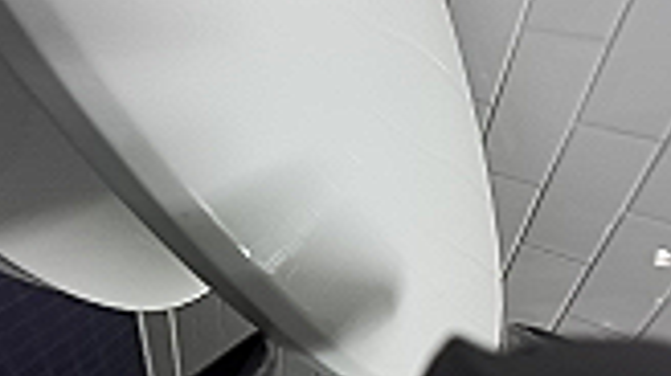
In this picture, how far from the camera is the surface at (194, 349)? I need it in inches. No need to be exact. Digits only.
36
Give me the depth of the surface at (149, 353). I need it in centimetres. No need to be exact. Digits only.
99
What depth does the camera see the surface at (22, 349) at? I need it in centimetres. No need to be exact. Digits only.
66
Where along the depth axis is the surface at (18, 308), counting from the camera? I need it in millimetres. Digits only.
638
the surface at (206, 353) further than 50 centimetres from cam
Yes
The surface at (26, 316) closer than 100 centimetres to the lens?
Yes
